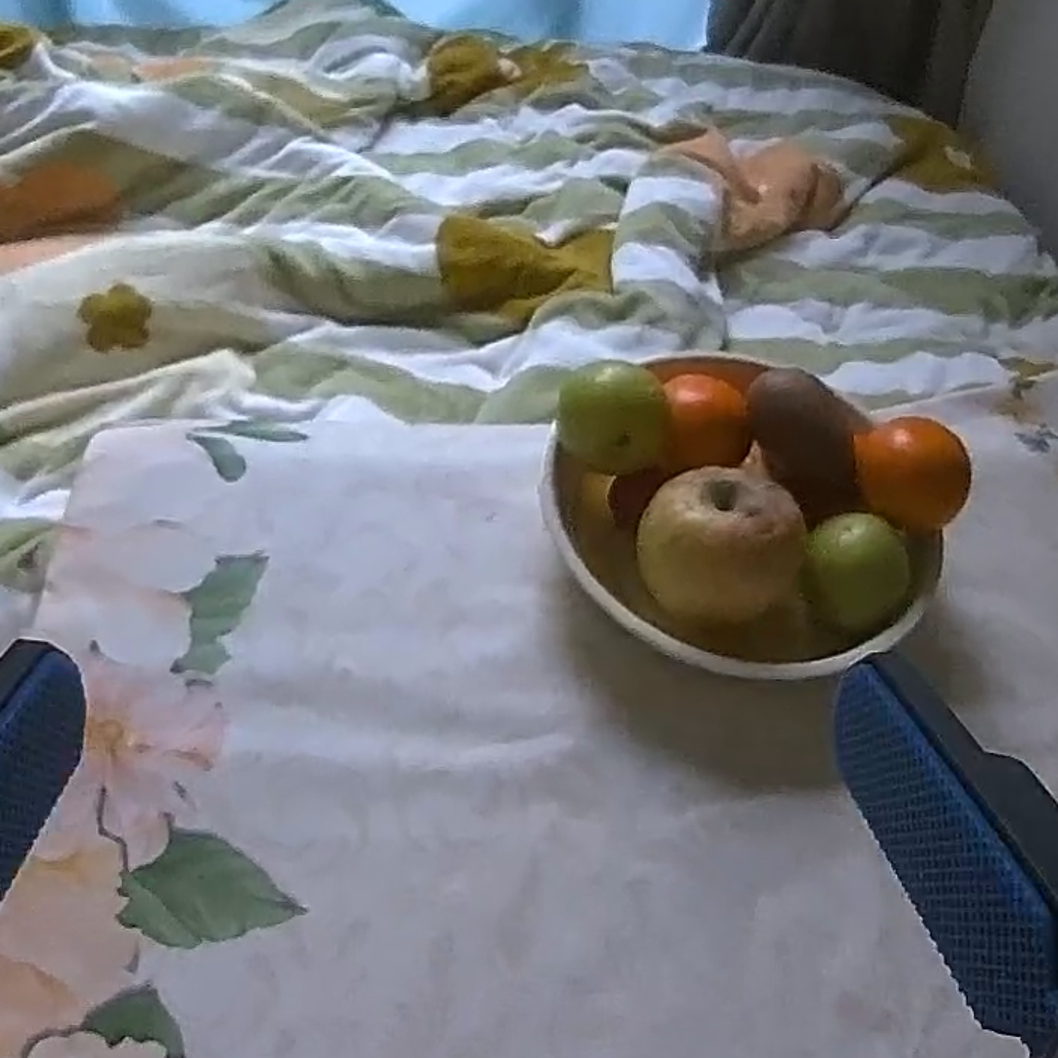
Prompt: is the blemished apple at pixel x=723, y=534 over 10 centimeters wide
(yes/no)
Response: No

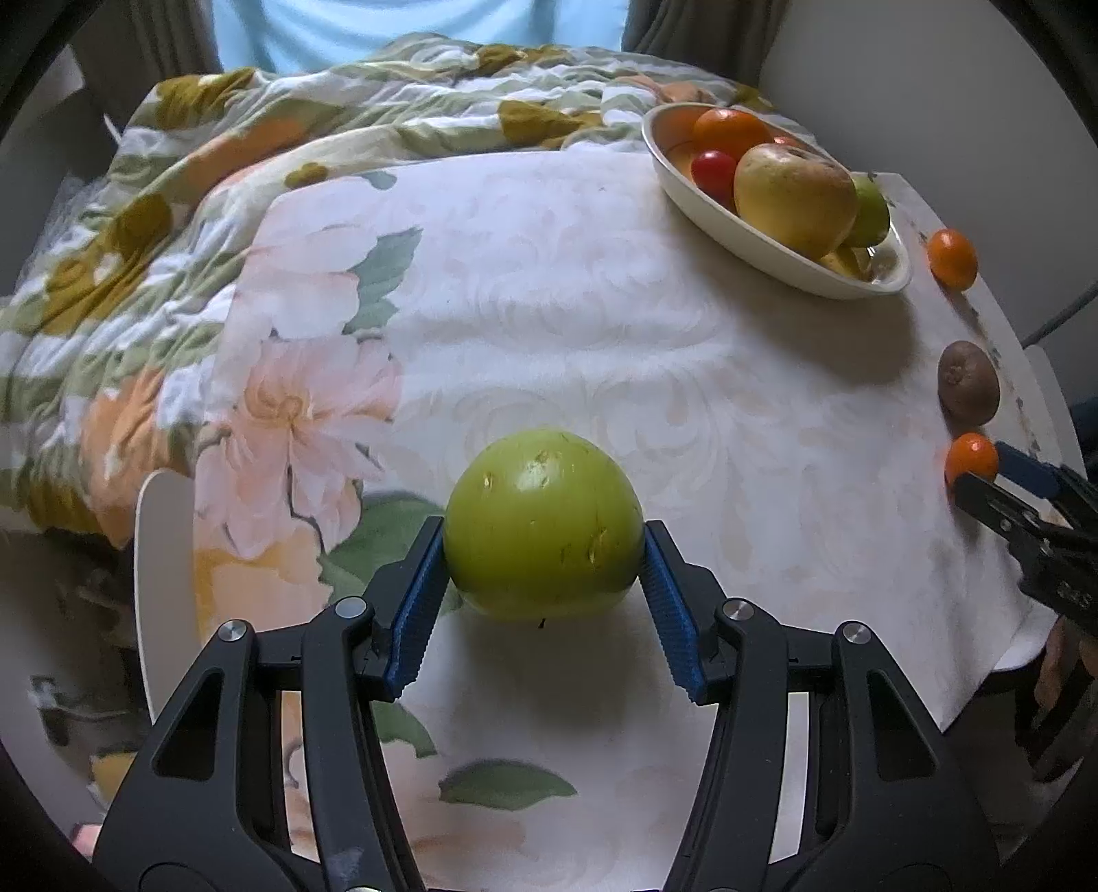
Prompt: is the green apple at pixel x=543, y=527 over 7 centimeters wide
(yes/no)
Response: No

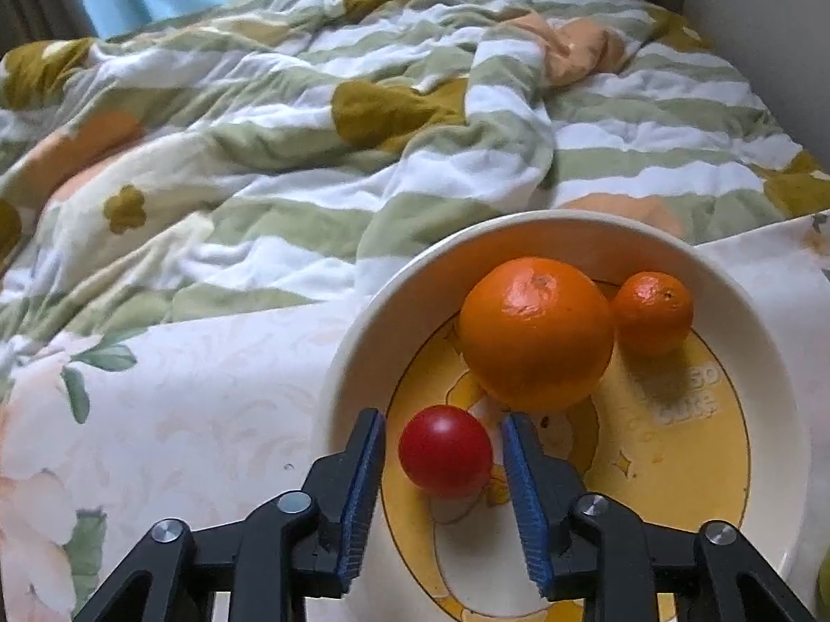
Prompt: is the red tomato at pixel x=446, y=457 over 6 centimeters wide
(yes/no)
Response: No

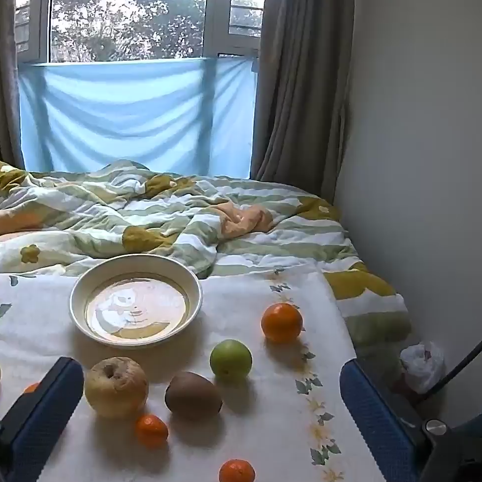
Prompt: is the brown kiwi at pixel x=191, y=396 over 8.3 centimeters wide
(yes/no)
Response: No

